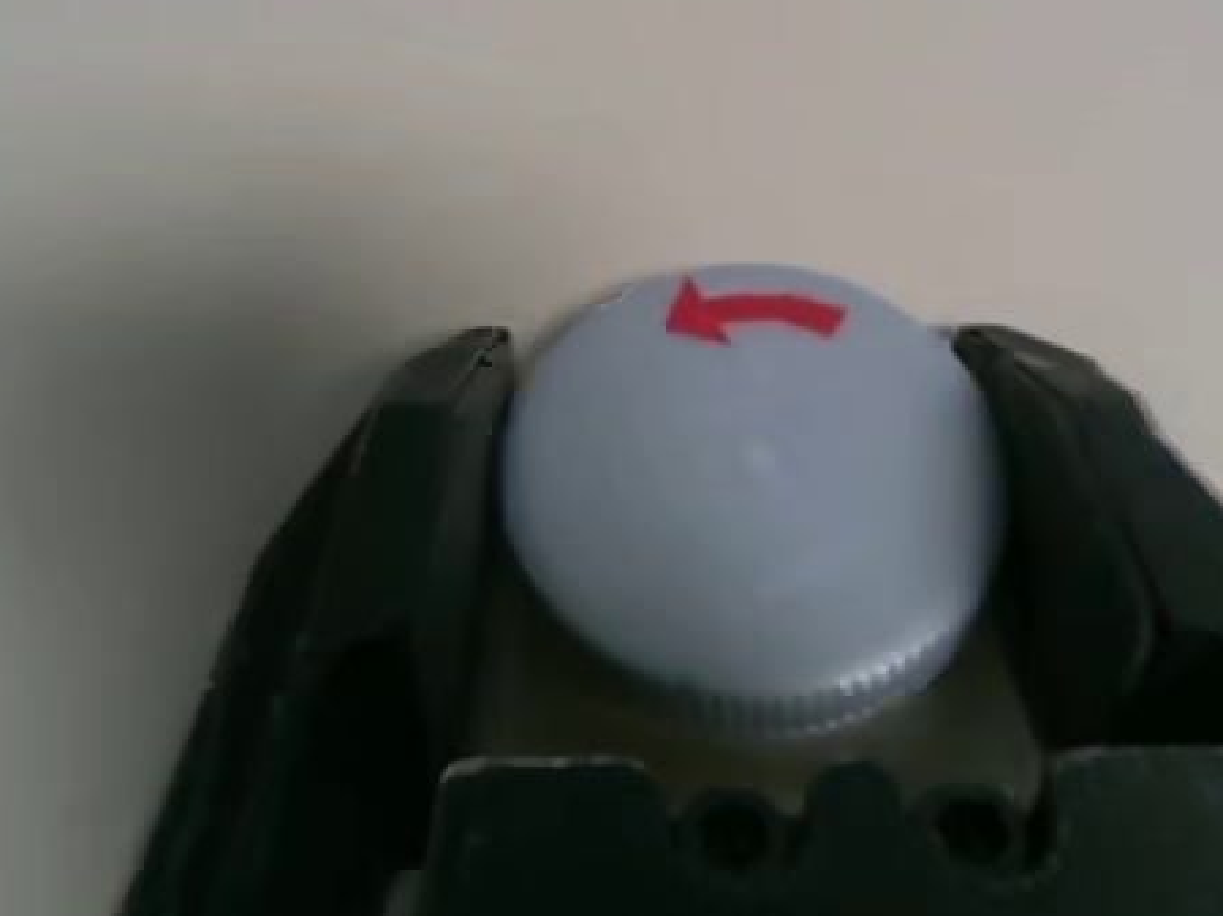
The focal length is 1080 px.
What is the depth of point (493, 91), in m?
0.140
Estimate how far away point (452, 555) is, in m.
0.087
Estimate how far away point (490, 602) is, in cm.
10.0
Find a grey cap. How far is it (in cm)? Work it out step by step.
Location: (754, 474)
Edges: (542, 354), (970, 617)
Size in pixels = sqrt((970 - 542)^2 + (617 - 354)^2) = 502 px
Actual size: about 4.9 cm
Distance = focal length * actual size / size in pixels = 1080 * 4.9 / 502 = 10.5 cm
